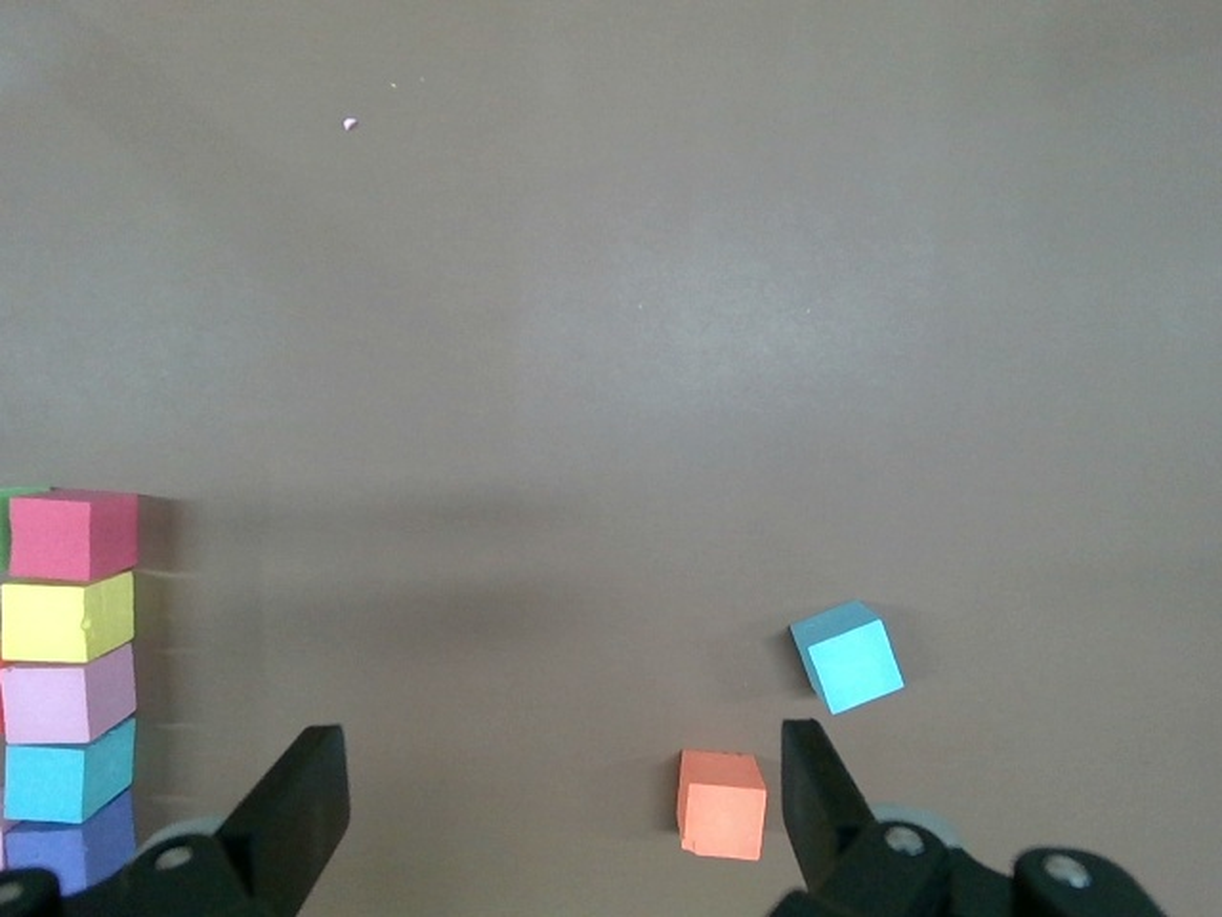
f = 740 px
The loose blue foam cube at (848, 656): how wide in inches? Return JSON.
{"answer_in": 2.7}
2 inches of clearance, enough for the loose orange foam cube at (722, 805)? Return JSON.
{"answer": false}
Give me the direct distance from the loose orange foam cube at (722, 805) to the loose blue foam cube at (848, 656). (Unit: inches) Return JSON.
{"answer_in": 6.1}
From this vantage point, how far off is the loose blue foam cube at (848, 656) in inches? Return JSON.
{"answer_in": 22.5}
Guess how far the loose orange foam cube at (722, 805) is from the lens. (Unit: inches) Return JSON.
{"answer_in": 22.9}
